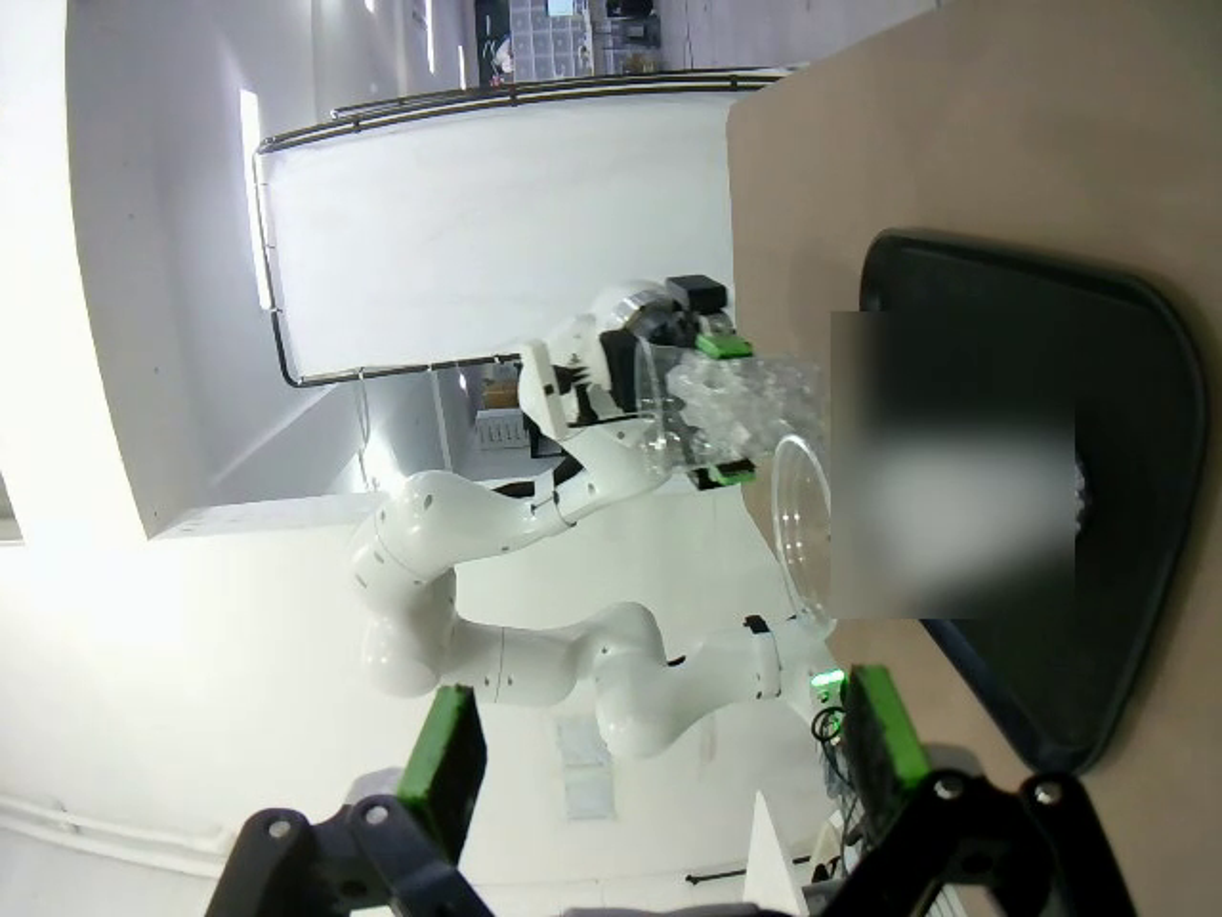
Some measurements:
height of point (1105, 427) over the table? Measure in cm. 0.0
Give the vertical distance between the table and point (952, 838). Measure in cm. 20.4
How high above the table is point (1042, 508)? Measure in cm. 4.0
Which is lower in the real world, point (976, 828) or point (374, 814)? point (976, 828)
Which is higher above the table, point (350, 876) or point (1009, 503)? point (350, 876)
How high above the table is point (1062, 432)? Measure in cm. 0.0
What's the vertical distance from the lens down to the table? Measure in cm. 25.1
